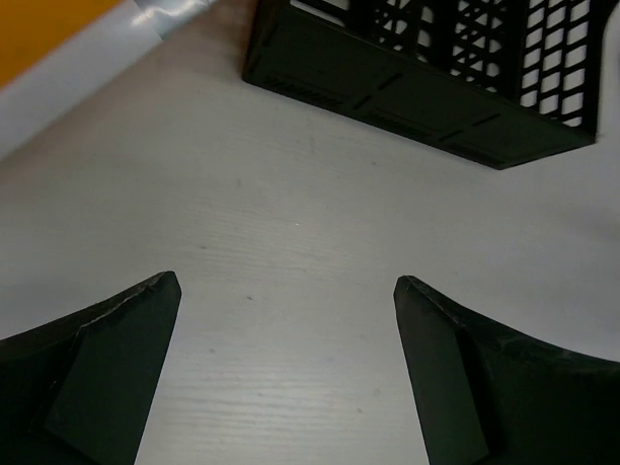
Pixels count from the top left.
(1) does the camera sit more than 20 inches from the surface at <236, 414>
Solution: no
(2) does the camera sit more than 38 inches from the surface at <592, 194>
Solution: no
(3) does the camera sit more than 3 inches from the surface at <108, 35>
Solution: yes
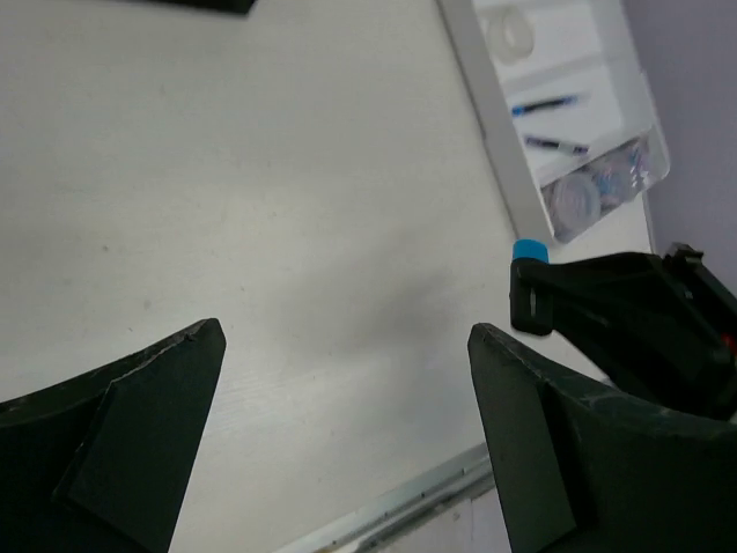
(4) does the camera sit more than 9 inches from the surface at <171, 474>
Solution: no
(5) does the camera sit more than 5 inches from the surface at <638, 511>
Solution: no
(6) does the camera sit more than 5 inches from the surface at <599, 317>
Solution: yes
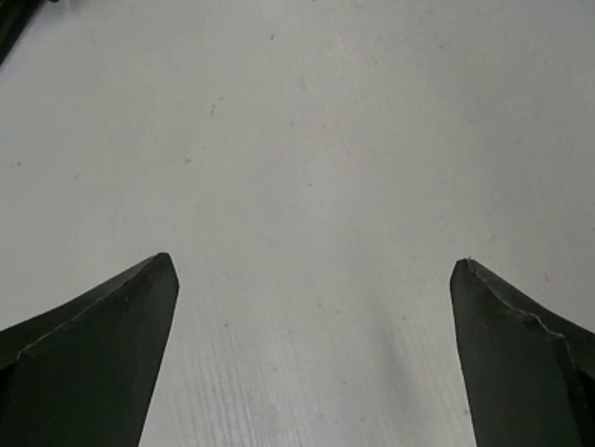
(7) does the camera sit more than 2 inches from the surface at <508, 400>
Solution: yes
(8) does the camera sit more than 30 inches from the surface at <133, 122>
Solution: no
(9) does the camera sit more than 9 inches from the surface at <290, 121>
Solution: yes
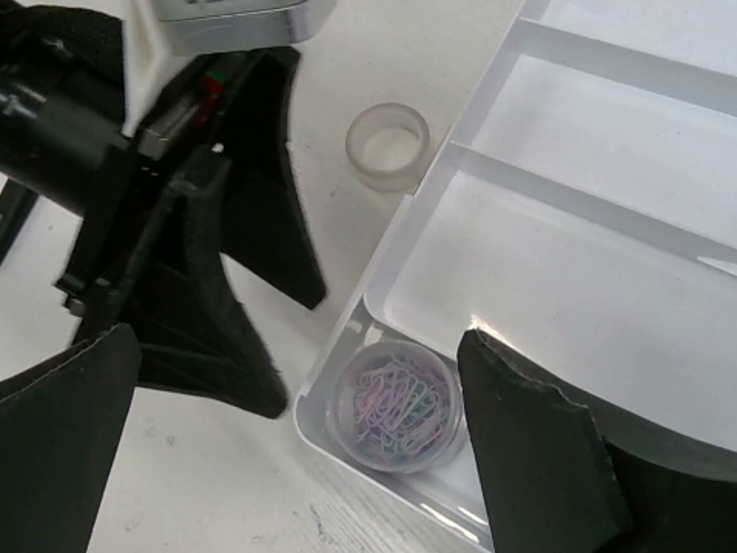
(10) does the camera sit more than 9.3 inches from the surface at <145, 504>
Solution: yes
(11) does the camera sit more than 10 inches from the surface at <195, 485>
Solution: yes
(12) does the camera sit more than 3.3 inches from the surface at <218, 60>
Solution: yes
